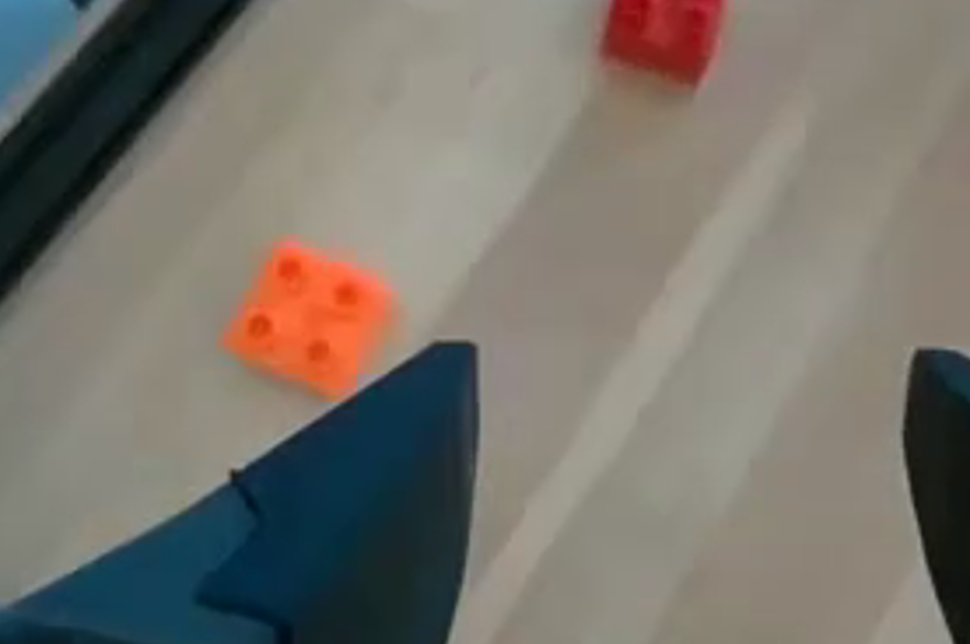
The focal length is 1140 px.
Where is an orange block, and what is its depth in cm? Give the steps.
Position in the image: (313, 313)
Opposite edges: (250, 289), (378, 353)
Size in pixels = sqrt((378 - 250)^2 + (353 - 289)^2) = 143 px
Actual size: about 3.7 cm
Distance = focal length * actual size / size in pixels = 1140 * 3.7 / 143 = 29.5 cm
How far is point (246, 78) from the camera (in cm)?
33.2
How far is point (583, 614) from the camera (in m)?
0.295
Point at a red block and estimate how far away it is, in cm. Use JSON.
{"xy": [667, 8], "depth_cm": 33.2}
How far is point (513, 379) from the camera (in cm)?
31.2
